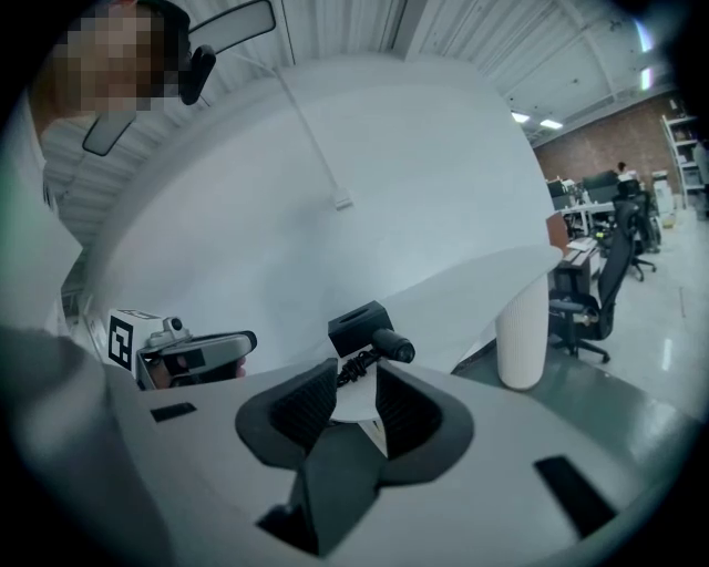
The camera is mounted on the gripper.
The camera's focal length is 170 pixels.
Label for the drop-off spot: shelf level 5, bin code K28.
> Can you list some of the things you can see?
Gripper jaws, white table, black object, office chairs, desks, shelves, a person.
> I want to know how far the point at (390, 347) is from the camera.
37.1 cm
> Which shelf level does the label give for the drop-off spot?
The label gives shelf level 5.
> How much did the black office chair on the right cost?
I can't tell its price from the photo.
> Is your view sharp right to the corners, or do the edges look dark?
The edges are dark and blurry.
